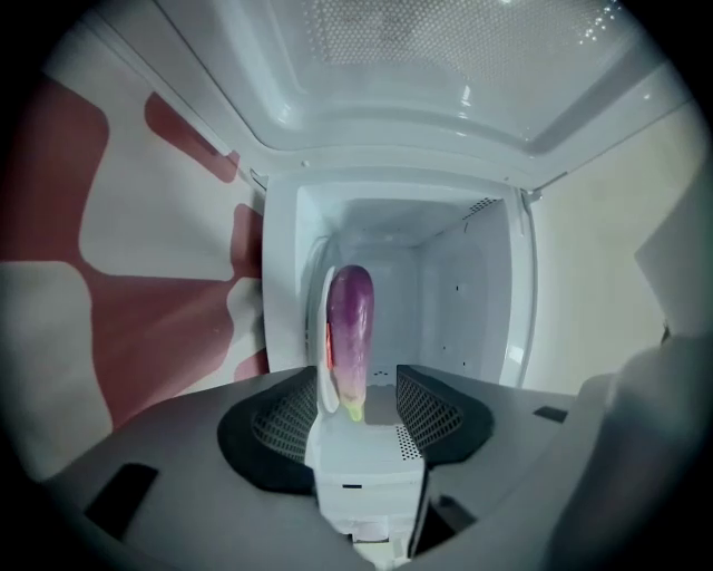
<question>distance the eggplant near (352, 317) and the spot at (290, 185)</question>
<answer>123 mm</answer>
